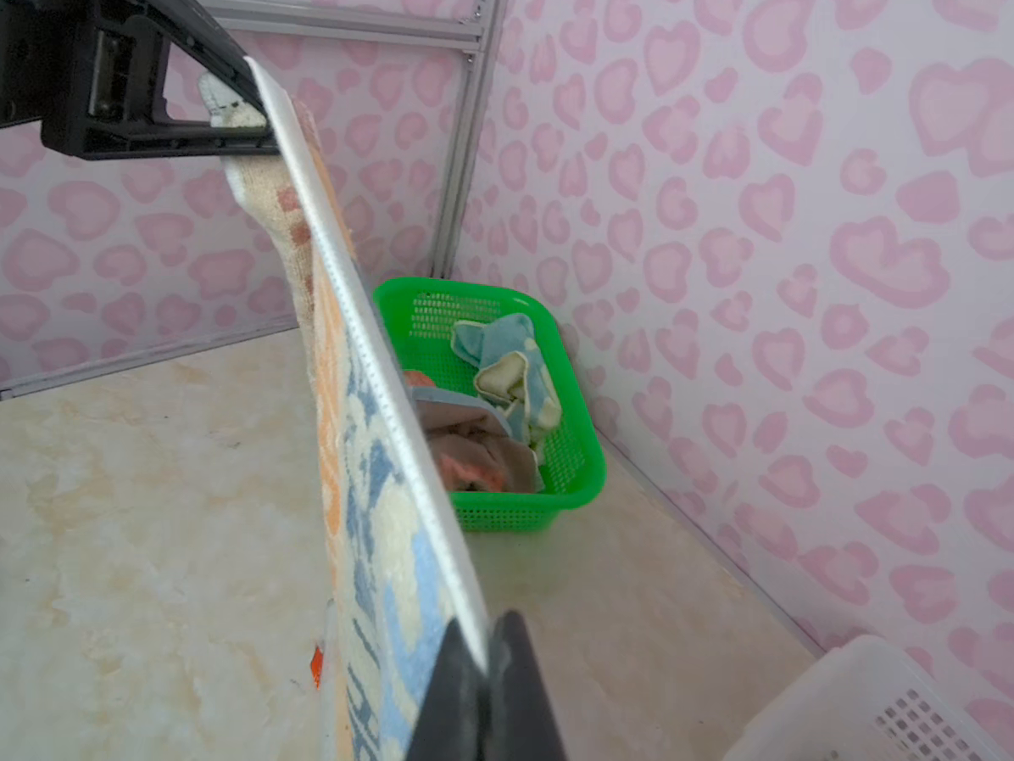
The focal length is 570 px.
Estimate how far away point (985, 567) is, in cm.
51.7
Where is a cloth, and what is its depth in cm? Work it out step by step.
Location: (495, 346)
Endpoints: (487, 324), (531, 448)
Size in the image = sqrt((531 - 487)^2 + (448 - 324)^2) = 132 px
Physical size: about 17.4 cm
Distance from the camera = focal length * physical size / size in the image = 570 * 17.4 / 132 = 75.1 cm
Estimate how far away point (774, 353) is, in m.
0.63
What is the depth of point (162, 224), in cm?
73.0
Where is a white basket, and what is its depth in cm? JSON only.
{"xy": [862, 713], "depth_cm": 52.9}
